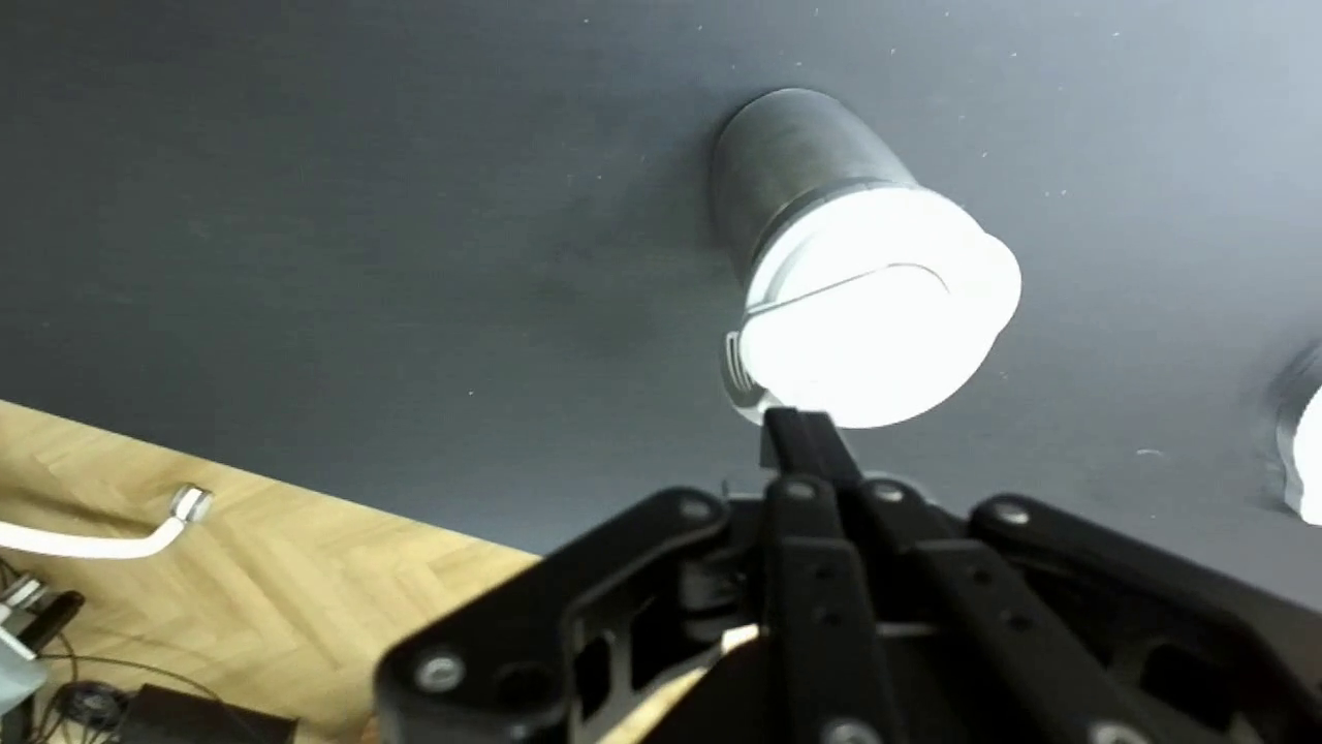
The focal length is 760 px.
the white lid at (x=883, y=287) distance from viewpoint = 24.7 centimeters
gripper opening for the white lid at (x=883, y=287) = 8.8 centimeters
